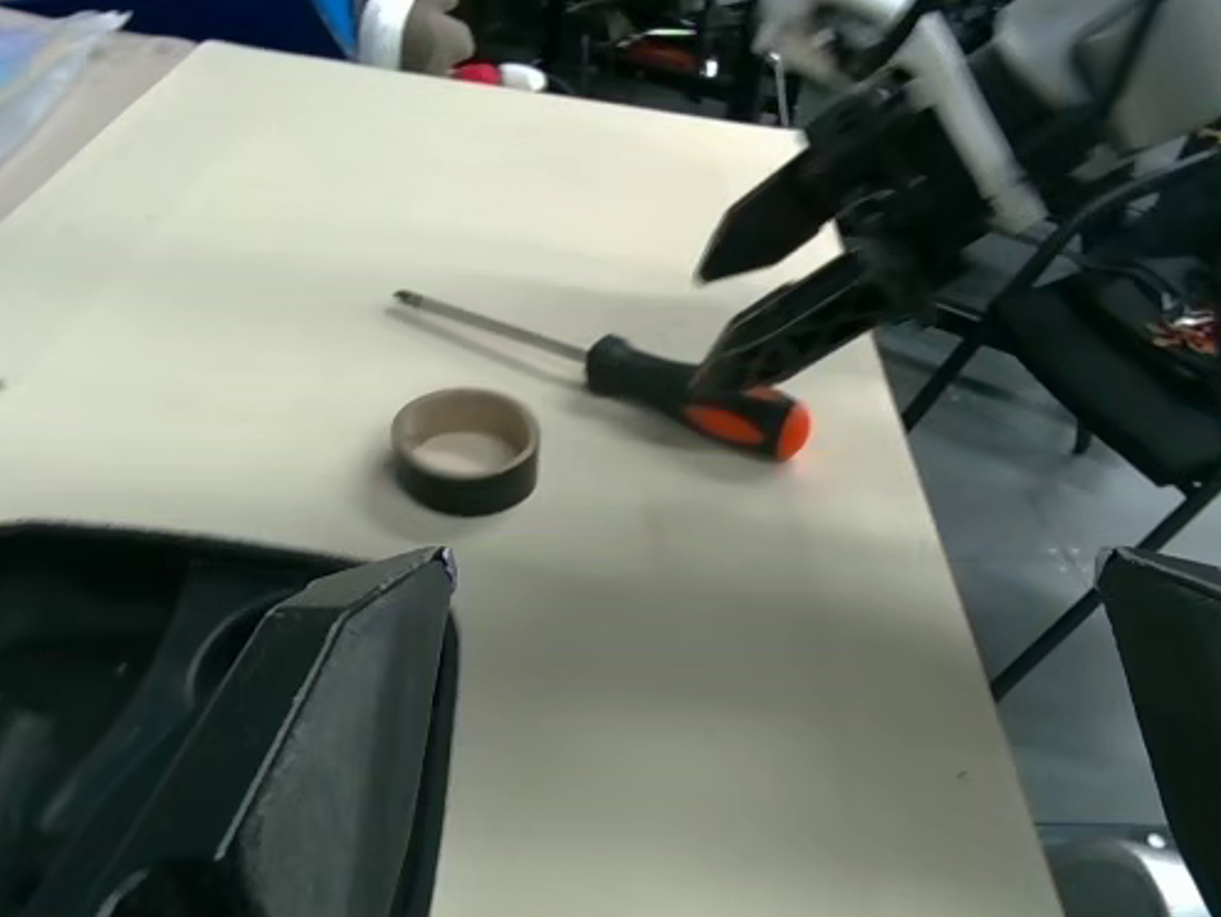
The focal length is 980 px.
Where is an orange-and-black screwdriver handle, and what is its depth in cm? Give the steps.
Pixel: (762, 423)
Edges: (587, 362), (807, 436)
Size in pixels = sqrt((807 - 587)^2 + (436 - 362)^2) = 232 px
Real size ≈ 9.1 cm
Depth = focal length * real size / size in pixels = 980 * 9.1 / 232 = 38.4 cm
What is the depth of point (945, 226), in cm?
29.4
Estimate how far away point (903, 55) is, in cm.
27.6
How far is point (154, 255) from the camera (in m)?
0.411
